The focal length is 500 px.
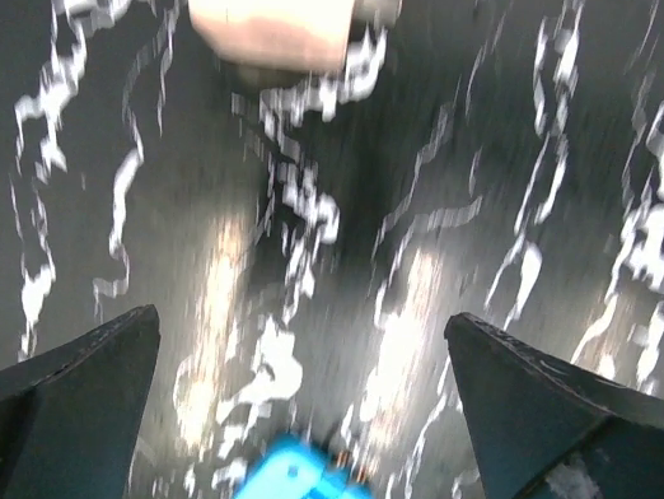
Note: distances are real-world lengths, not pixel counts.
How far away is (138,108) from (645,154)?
0.774 feet

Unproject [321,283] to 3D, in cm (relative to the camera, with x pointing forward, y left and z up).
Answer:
(24.0, 0.5, -1.6)

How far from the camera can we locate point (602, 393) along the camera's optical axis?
0.087 meters

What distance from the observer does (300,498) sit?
23.9 cm

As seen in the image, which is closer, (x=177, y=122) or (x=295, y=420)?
(x=177, y=122)

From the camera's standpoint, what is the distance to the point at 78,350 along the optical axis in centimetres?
10.2

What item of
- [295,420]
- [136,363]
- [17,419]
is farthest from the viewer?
[295,420]

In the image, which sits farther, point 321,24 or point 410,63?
point 410,63

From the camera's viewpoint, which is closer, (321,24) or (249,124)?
(321,24)

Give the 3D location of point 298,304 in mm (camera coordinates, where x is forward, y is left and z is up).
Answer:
(242, 17, -27)

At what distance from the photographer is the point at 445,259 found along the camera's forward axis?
239 millimetres

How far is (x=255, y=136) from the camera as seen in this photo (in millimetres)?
230

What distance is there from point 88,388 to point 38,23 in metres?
0.200

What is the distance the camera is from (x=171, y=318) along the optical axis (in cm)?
24.2

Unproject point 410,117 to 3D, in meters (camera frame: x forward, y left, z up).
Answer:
(0.230, -0.036, 0.060)

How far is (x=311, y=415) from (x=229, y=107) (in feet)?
0.511

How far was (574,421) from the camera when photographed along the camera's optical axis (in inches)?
3.20

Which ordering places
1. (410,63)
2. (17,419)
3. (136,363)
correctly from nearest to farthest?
(17,419), (136,363), (410,63)

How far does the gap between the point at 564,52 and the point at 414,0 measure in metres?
0.071

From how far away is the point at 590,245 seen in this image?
0.784 feet

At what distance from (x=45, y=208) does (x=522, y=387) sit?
0.227 metres

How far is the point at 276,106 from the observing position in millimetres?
229

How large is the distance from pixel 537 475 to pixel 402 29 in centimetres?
19.3
